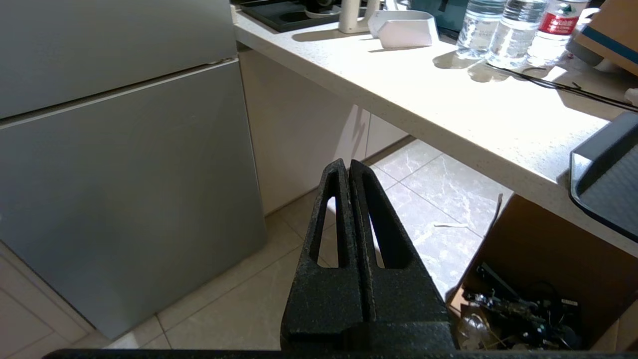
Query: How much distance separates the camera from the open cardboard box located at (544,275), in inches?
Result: 44 inches
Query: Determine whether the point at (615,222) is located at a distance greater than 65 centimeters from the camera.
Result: no
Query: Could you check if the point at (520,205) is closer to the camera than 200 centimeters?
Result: yes
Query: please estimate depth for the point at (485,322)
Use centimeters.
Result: 107 centimeters
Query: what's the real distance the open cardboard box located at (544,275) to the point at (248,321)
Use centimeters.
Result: 104 centimeters
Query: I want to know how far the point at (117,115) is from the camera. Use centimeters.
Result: 69 centimeters
